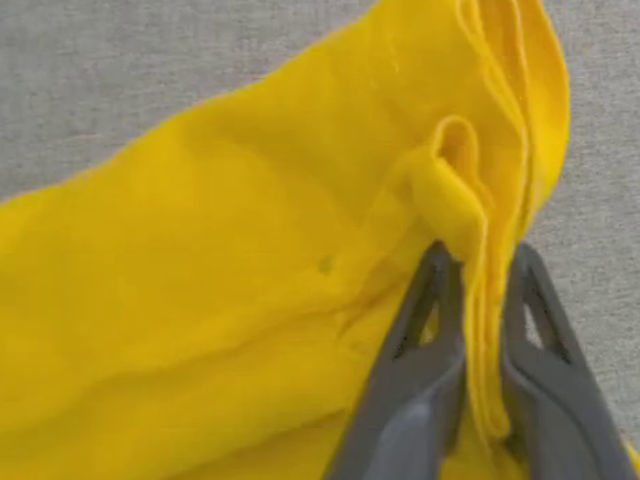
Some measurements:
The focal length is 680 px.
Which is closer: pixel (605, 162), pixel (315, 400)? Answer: pixel (315, 400)
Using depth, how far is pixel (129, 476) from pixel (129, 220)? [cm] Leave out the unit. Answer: 5.3
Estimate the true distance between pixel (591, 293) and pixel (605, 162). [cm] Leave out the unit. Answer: 3.6
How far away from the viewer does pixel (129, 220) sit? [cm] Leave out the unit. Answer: 15.9
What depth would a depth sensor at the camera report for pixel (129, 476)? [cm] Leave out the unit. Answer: 14.9
